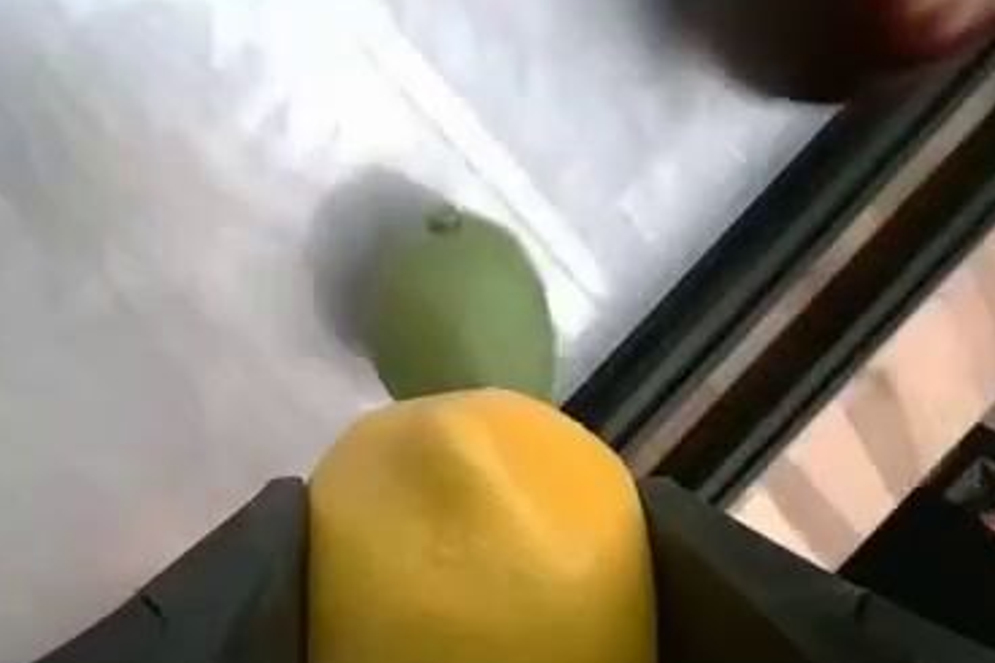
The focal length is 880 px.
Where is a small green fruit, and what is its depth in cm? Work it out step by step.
Location: (460, 323)
Opposite edges: (366, 303), (544, 303)
Span in the image = 544 - 366 = 178 px
Actual span ≈ 4.3 cm
Distance = focal length · actual span / span in the image = 880 · 4.3 / 178 = 21.3 cm
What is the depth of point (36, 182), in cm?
18.7
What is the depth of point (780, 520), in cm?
34.1
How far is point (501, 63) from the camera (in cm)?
21.8
